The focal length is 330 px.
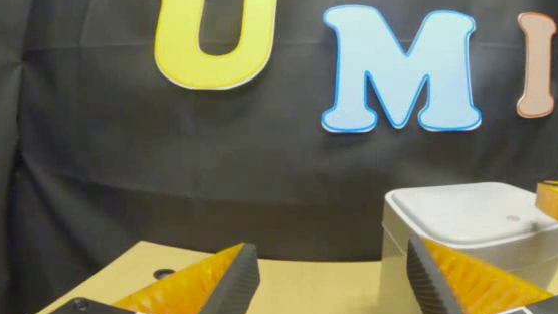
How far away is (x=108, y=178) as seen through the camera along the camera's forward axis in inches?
35.31

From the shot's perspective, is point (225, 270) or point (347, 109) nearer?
point (225, 270)

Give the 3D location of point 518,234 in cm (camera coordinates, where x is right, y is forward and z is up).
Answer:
(25.4, 27.4, -11.2)

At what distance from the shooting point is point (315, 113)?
30.22 inches

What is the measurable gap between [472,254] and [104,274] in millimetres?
795

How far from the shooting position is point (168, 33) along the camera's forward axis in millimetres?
796

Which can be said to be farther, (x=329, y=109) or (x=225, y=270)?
(x=329, y=109)

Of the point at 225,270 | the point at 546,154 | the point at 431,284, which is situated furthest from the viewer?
the point at 546,154

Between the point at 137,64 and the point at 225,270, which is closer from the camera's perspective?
the point at 225,270

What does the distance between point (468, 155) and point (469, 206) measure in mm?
432

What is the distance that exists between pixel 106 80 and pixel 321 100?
0.64 m

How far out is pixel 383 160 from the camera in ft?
2.48

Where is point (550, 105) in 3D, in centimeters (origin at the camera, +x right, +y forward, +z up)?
(79.9, 69.3, 13.8)

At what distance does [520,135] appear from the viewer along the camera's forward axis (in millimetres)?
720

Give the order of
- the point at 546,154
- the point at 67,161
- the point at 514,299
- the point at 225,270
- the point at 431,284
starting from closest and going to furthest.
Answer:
1. the point at 514,299
2. the point at 431,284
3. the point at 225,270
4. the point at 546,154
5. the point at 67,161

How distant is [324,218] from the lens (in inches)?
31.89

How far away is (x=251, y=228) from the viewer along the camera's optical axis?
0.85 meters

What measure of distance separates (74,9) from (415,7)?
3.599 ft

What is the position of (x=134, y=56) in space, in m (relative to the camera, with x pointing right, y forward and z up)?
(-0.428, 0.820, 0.304)

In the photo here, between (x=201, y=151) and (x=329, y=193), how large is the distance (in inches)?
13.75

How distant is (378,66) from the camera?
0.72m

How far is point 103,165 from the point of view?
89.1 centimetres

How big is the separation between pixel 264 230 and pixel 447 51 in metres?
0.71
